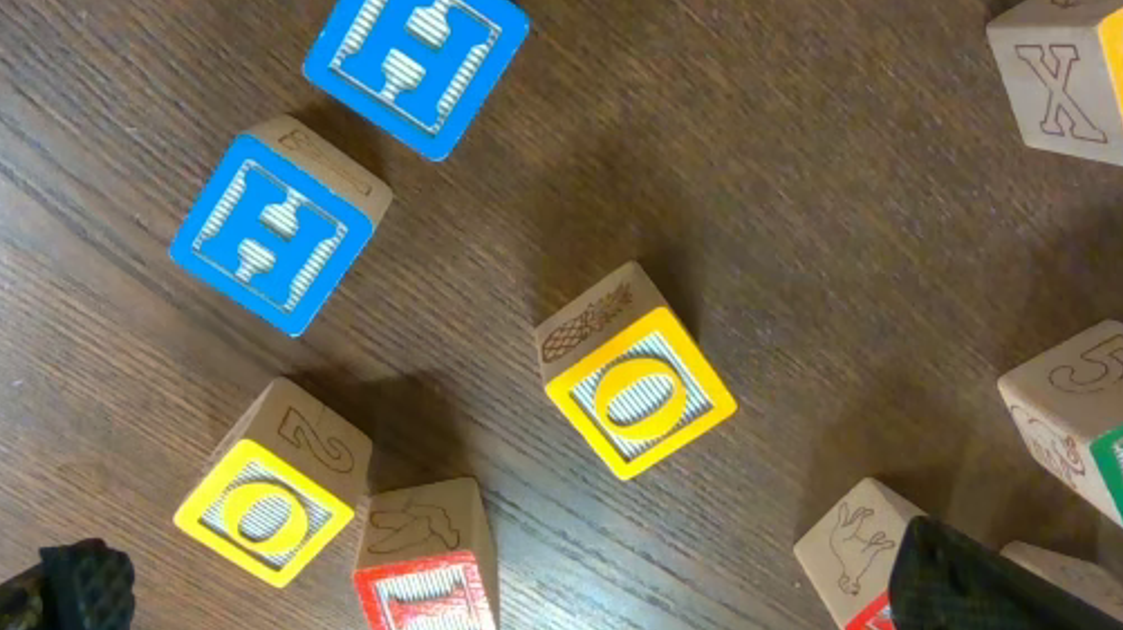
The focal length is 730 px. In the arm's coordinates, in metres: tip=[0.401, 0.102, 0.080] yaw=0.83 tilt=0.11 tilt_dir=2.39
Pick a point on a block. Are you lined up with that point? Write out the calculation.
Block: at (411, 52)
Where the gripper would land: (486, 334)
Gap right in the picture ≈ -0.013 m
Gap up in the picture ≈ 0.064 m
Picture right, in the arm's axes = (cos(yaw), sin(yaw)) = (cos(0.83), sin(0.83)) = (0.675, 0.738)
Picture up, in the arm's axes = (-sin(yaw), cos(yaw)) = (-0.738, 0.675)
Move = gap right × picture right + gap up × picture up = -0.013 × (0.675, 0.738) + 0.064 × (-0.738, 0.675) = (-0.056, 0.034) m
Goal = tip + move = (0.401, 0.102) + (-0.056, 0.034) = (0.345, 0.136) m
Length of the move = √((-0.056)² + 0.034²) = 0.066 m
Lined up (within 0.02 m)? 0.066 ≥ 0.02, so no
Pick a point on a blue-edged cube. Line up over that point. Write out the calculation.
Blue-edged cube: at (292, 205)
Where the gripper would land: (486, 334)
Gap right in the picture ≈ -0.036 m
Gap up in the picture ≈ 0.038 m
Picture right, in the arm's axes = (cos(yaw), sin(yaw)) = (cos(0.83), sin(0.83)) = (0.675, 0.738)
Picture up, in the arm's axes = (-sin(yaw), cos(yaw)) = (-0.738, 0.675)
Move = gap right × picture right + gap up × picture up = -0.036 × (0.675, 0.738) + 0.038 × (-0.738, 0.675) = (-0.052, -0.001) m
Goal = tip + move = (0.401, 0.102) + (-0.052, -0.001) = (0.349, 0.101) m
Length of the move = √((-0.052)² + (-0.001)²) = 0.052 m
Lined up before the move (within 0.02 m)? 0.052 ≥ 0.02, so no
